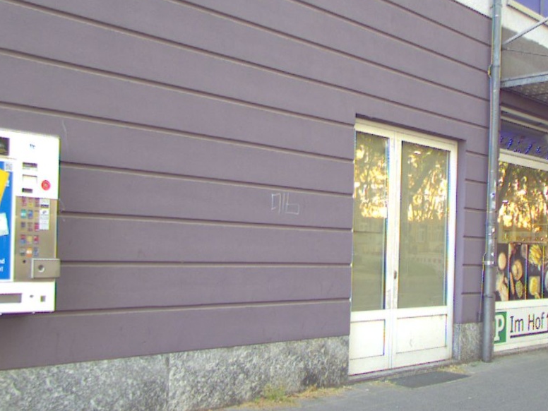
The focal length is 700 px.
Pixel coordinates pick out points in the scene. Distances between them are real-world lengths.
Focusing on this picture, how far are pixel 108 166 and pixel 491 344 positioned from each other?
518 cm

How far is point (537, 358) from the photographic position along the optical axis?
8.30 m

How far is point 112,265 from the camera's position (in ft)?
15.7

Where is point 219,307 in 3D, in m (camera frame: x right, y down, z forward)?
(-0.42, 0.77, 5.41)

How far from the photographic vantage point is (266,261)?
228 inches

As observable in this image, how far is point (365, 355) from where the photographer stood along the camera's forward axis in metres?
6.77

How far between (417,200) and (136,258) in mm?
3641

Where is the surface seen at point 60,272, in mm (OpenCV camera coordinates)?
(-1278, 387, 4176)

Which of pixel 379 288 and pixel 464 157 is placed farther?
pixel 464 157

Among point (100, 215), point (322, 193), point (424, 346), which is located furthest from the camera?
point (424, 346)

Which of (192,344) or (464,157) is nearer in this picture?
(192,344)

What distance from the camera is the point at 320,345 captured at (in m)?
6.20

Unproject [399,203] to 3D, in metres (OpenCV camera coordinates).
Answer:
(1.29, -0.02, 7.23)

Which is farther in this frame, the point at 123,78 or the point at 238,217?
the point at 238,217

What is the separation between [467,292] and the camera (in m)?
7.90

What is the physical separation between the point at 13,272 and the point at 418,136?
186 inches

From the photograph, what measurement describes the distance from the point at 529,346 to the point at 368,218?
343cm

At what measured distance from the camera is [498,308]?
329 inches

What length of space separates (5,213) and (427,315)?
4.92 metres

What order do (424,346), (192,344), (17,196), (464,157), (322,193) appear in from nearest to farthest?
(17,196)
(192,344)
(322,193)
(424,346)
(464,157)

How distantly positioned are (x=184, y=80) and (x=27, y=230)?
1.74 meters

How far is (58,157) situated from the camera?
4.28 meters

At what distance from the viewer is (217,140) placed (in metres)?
5.44
